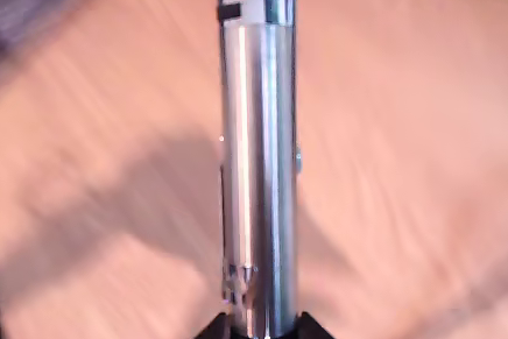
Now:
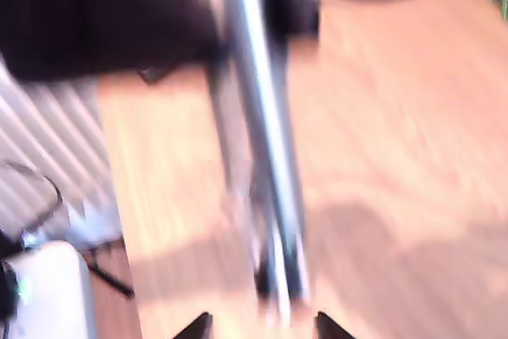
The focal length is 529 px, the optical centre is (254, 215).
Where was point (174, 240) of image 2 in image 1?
[26, 249]
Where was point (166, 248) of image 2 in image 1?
[20, 259]
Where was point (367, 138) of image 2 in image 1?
[189, 98]
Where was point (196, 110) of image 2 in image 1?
[25, 115]
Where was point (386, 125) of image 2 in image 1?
[204, 82]
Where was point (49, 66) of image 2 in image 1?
moved
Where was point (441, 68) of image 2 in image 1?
hidden
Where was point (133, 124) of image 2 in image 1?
out of view
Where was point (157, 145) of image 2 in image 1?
out of view
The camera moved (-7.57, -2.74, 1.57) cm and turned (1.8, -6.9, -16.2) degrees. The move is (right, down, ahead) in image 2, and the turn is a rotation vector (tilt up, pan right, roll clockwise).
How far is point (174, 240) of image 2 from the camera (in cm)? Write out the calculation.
In image 1: (26, 249)
Lens distortion: small
With the camera's turn undone = (26, 249) rotated by (-1.8, 6.9, 16.2) degrees = (95, 210)
Parallax in x = 95 - 174 = -79 px
Pixels from centre = 95 - 254 = -159 px
Depth = (focal length * move right - pixels from centre * move ahead) / parallax = (529 * (-7.57) - (-159) * 1.57) / (-79) = (-4004.53 - (-249.63)) / (-79) = -3754.9 / (-79) = 47.5 cm
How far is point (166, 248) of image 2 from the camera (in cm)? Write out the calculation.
In image 1: (20, 259)
Lens distortion: small
With the camera's turn undone = (20, 259) rotated by (-1.8, 6.9, 16.2) degrees = (87, 218)
Parallax in x = 87 - 166 = -79 px
Pixels from centre = 87 - 254 = -167 px
Depth = (focal length * move right - pixels from centre * move ahead) / parallax = (529 * (-7.57) - (-167) * 1.57) / (-79) = (-4004.53 - (-262.19)) / (-79) = -3742.34 / (-79) = 47.4 cm
